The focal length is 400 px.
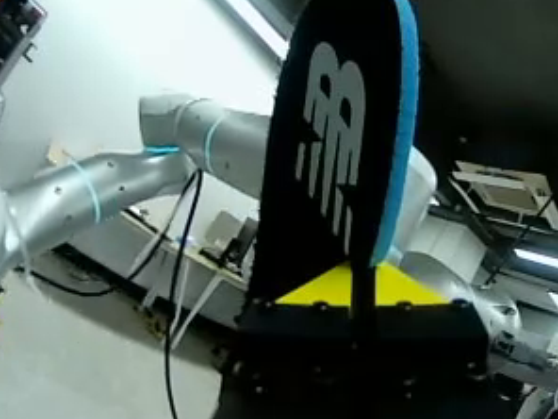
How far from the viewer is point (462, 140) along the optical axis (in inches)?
159.94

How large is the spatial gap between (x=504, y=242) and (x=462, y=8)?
320.1 cm

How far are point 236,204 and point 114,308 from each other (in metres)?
1.50

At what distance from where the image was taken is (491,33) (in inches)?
95.79

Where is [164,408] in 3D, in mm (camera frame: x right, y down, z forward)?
(-681, 1138, 1978)

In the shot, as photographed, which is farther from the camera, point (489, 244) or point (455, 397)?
point (489, 244)

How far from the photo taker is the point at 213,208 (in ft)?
11.71

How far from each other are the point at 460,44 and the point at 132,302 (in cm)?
347.3

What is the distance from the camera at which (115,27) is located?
2.62 meters

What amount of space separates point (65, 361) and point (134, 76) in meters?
2.09

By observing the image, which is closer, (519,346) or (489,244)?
(519,346)

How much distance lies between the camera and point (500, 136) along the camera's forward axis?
352.5 cm

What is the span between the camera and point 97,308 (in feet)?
8.48

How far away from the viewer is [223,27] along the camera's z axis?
3.04 m

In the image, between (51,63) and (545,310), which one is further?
(545,310)

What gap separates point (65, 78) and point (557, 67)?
3.69 meters

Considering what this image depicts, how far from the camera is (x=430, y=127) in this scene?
394.3cm

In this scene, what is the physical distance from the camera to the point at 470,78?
3.06 metres

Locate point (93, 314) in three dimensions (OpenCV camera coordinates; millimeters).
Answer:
(-1295, 774, 2477)

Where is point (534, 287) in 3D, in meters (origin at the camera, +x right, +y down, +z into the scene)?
(3.574, 1.344, 4.865)

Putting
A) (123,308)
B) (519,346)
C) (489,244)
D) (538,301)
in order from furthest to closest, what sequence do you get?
(538,301), (489,244), (123,308), (519,346)

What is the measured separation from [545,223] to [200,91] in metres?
3.79

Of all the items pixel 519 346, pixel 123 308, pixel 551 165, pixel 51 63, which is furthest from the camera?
pixel 551 165
